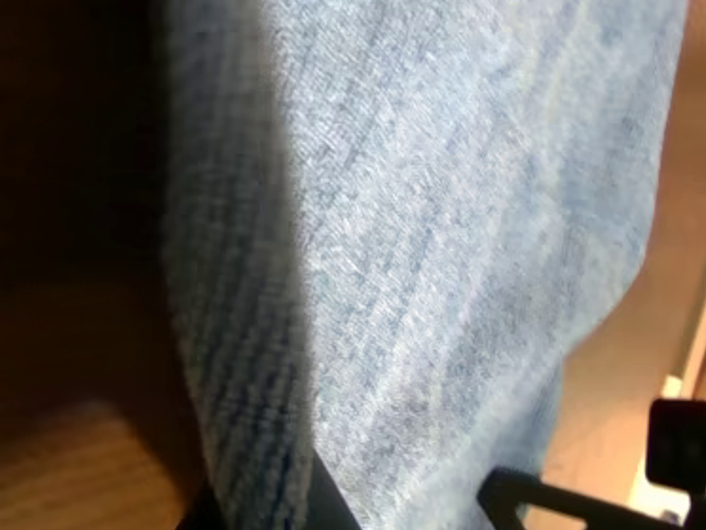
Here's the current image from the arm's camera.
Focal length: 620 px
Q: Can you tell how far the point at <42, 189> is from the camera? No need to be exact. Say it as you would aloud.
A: Eight centimetres.
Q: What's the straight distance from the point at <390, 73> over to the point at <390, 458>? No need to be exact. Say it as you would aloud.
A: Eleven centimetres.
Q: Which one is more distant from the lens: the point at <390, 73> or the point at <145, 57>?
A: The point at <390, 73>.
